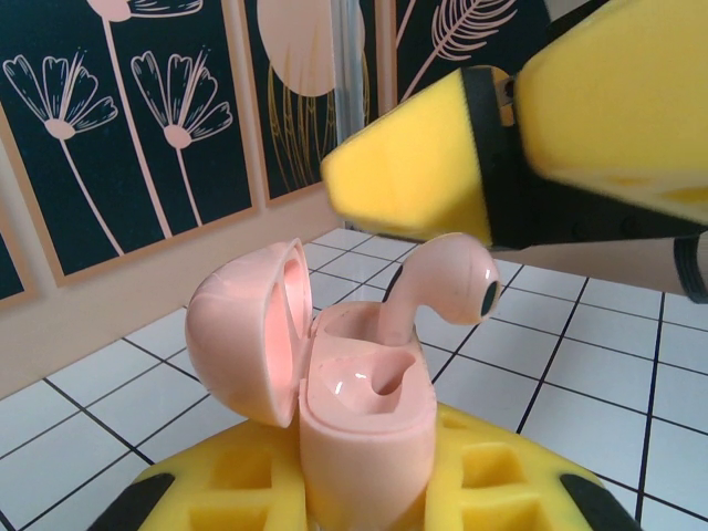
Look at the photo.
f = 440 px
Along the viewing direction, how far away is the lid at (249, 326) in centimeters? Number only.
6.9
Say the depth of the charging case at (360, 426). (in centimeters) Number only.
6.5
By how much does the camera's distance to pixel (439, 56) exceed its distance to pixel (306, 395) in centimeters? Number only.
69.2
